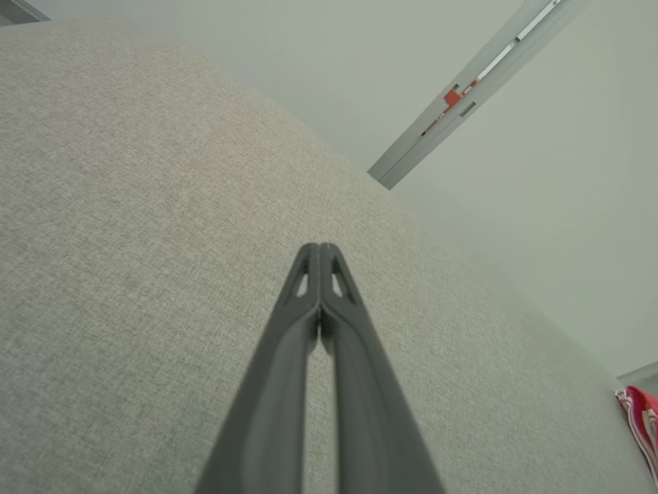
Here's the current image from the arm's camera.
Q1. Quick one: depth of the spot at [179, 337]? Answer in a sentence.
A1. The depth is 169 millimetres.

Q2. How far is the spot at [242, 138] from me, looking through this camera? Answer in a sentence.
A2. The camera is 306 millimetres from the spot at [242, 138].

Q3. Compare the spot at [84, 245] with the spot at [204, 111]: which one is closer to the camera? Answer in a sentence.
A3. The closer one is the spot at [84, 245].

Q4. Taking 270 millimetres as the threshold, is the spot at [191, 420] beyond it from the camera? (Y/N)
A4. N

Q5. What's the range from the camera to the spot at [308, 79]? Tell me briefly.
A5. 677 millimetres from the camera.

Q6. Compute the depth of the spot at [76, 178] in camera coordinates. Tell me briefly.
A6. Estimated at 182 millimetres.

